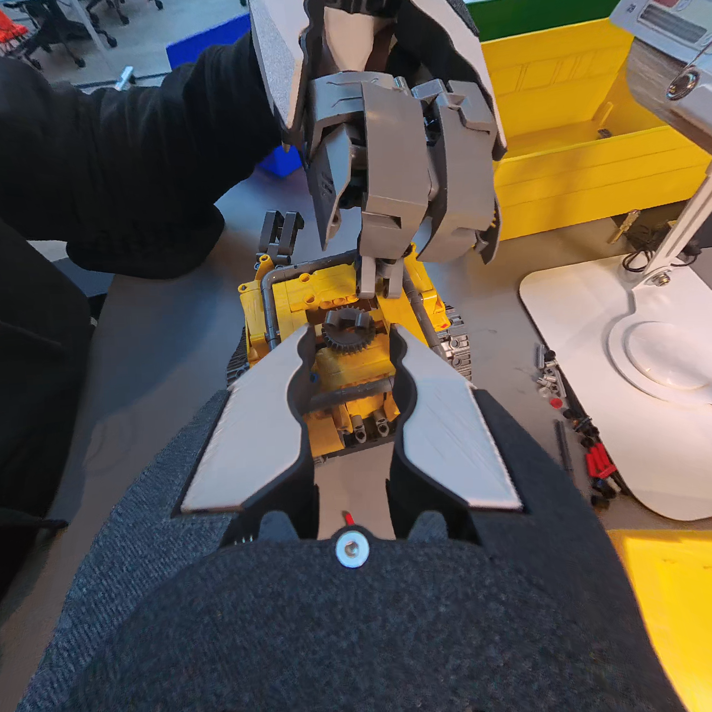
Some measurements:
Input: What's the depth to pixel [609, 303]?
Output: The distance from the camera to pixel [609, 303] is 11.1 inches.
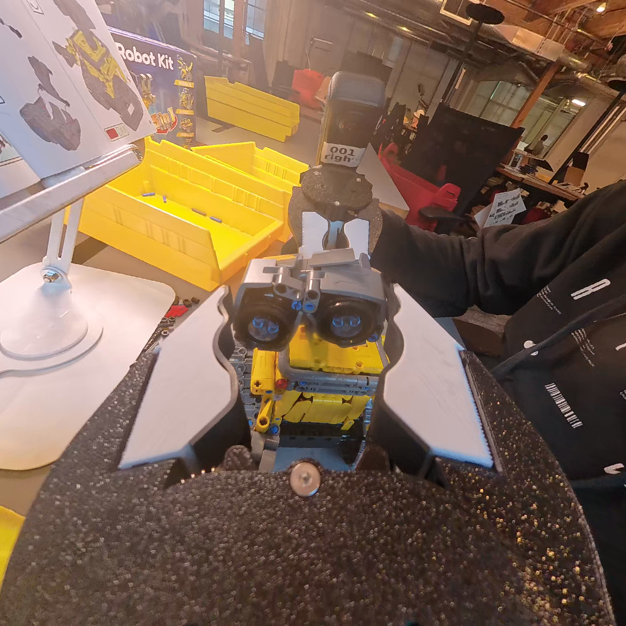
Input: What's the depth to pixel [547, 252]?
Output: The distance from the camera to pixel [547, 252] is 14.0 inches.
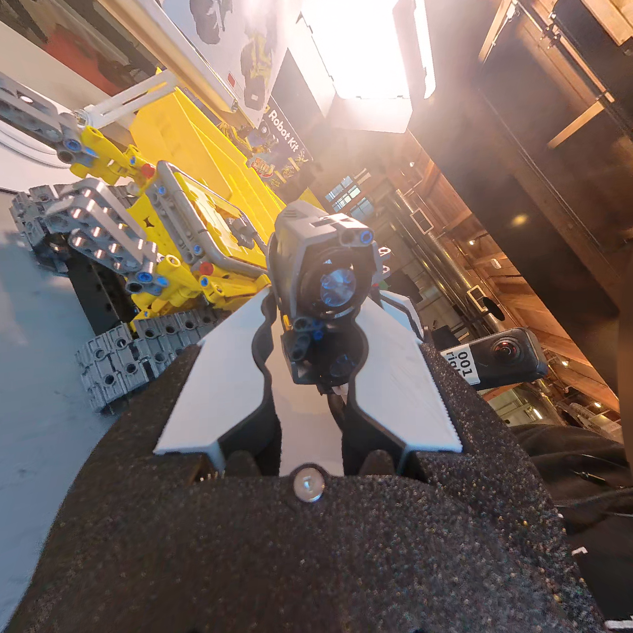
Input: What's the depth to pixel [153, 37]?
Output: The distance from the camera to pixel [153, 37] is 7.8 inches.
